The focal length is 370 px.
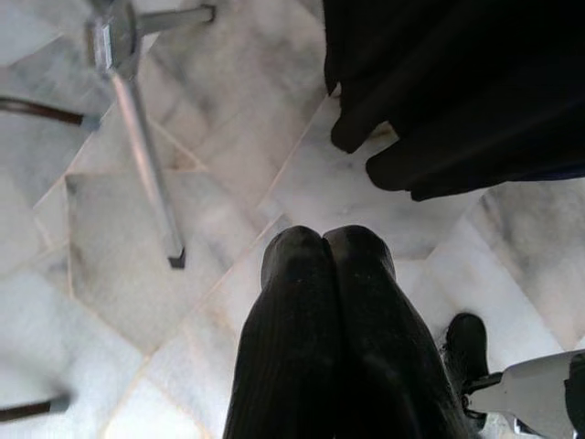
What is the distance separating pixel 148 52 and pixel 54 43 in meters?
0.17

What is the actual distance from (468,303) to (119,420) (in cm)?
64.2

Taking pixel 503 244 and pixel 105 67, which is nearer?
pixel 105 67

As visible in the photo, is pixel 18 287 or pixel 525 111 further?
pixel 18 287

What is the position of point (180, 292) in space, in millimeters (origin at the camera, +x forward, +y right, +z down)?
(644, -199, 124)

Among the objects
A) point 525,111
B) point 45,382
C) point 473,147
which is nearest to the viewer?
point 525,111

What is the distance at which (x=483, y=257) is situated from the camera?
2.254 ft

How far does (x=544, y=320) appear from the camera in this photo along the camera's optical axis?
0.69 metres

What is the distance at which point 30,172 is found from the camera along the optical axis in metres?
0.64

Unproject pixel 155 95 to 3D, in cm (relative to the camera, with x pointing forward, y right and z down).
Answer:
(66.5, -25.1, -22.5)

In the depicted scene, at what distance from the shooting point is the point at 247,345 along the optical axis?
0.06 meters

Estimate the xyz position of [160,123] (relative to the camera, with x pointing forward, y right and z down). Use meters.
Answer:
(0.662, -0.241, -0.174)

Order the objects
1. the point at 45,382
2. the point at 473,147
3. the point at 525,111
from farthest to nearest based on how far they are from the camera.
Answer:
the point at 45,382
the point at 473,147
the point at 525,111

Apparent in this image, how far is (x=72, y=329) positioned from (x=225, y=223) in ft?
1.03

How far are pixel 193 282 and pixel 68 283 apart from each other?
0.696 feet

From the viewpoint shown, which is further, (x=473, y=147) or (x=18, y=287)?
(x=18, y=287)

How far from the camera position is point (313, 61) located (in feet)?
2.26

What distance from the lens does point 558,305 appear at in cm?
69.2

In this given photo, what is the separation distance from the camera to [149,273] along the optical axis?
64.3 centimetres

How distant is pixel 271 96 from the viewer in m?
0.68

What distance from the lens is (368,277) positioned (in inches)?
2.70

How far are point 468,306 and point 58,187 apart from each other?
0.76 meters

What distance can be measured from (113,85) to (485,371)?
70.1 centimetres
